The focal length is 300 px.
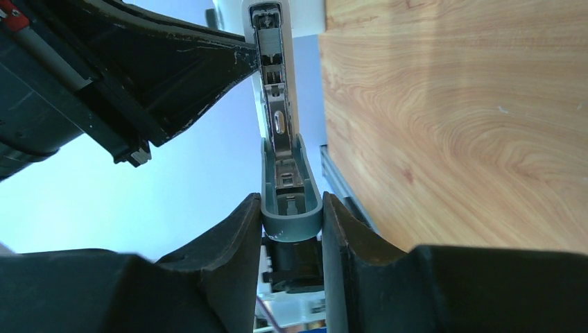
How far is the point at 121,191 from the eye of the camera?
0.683 metres

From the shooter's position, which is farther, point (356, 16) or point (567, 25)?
point (356, 16)

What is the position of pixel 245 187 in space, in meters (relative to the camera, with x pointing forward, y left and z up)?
(0.715, 0.108, -0.055)

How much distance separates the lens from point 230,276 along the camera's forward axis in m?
0.069

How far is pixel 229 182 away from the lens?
27.74 inches

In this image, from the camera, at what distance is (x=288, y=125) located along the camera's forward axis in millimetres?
166

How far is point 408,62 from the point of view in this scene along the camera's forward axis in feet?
0.776

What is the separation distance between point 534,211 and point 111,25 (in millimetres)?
219

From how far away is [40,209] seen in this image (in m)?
0.681

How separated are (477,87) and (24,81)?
0.721 ft

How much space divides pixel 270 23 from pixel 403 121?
153 millimetres

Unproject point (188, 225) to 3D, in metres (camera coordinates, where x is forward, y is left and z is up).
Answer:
(0.737, 0.253, -0.150)

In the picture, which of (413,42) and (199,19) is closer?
(413,42)

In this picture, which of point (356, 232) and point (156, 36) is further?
point (156, 36)

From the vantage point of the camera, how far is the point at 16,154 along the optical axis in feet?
0.478

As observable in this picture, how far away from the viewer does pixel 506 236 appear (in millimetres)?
163

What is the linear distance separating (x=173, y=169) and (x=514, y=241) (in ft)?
2.120

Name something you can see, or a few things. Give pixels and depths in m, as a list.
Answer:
- stapler (274, 118): 0.167 m
